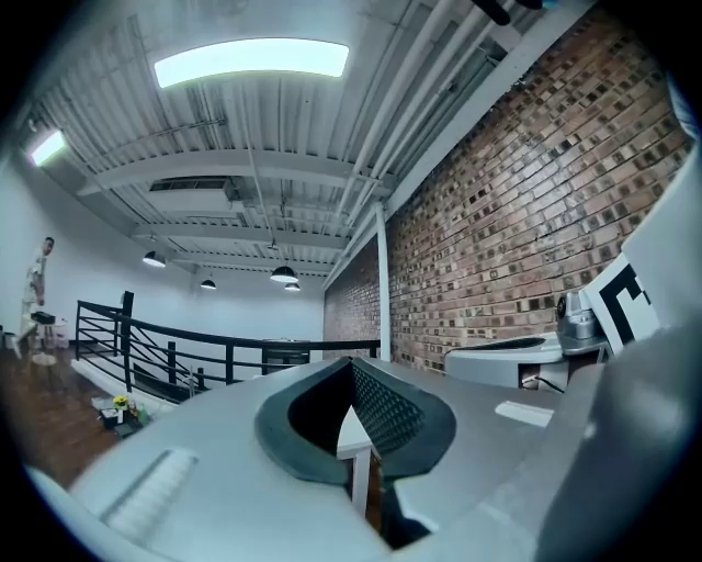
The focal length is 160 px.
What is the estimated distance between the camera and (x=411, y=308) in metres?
1.412

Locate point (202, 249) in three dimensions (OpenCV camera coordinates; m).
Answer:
(-4.677, -0.861, 4.169)

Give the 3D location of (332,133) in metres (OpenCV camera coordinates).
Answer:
(-0.192, -1.532, 1.438)

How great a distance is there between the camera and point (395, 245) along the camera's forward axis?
179.0 centimetres

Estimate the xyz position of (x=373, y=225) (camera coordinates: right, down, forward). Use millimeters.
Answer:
(338, -773, 2416)

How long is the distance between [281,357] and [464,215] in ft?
24.388

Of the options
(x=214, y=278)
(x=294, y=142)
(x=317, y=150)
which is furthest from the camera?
(x=214, y=278)

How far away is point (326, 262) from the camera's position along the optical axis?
538.2 centimetres

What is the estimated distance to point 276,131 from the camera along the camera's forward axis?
134.6 cm

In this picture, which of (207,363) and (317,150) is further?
(207,363)

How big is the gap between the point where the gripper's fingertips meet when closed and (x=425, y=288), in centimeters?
130.8

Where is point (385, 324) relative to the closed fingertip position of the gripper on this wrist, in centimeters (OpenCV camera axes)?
(32.2, 40.0, 142.5)

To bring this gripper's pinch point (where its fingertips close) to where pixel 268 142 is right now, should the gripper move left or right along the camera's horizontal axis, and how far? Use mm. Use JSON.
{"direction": "left", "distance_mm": 946}

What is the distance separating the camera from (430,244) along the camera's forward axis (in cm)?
124.6

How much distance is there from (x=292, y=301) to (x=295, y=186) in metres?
4.567

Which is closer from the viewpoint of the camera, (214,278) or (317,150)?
(317,150)

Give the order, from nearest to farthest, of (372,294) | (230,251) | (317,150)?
(317,150) → (372,294) → (230,251)

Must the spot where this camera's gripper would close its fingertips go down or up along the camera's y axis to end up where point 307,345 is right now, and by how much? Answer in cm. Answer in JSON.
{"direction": "down", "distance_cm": 60.7}

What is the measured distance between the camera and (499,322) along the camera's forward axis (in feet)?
2.191

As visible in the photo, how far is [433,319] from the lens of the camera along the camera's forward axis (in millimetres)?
1146

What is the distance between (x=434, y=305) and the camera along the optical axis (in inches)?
45.33

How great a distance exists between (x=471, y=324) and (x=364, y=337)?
1746 millimetres

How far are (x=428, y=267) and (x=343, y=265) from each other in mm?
2857

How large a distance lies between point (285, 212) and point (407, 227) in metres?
2.221

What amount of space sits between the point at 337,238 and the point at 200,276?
5.604 metres

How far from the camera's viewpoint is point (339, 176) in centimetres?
171.0

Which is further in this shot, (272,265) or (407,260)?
(272,265)
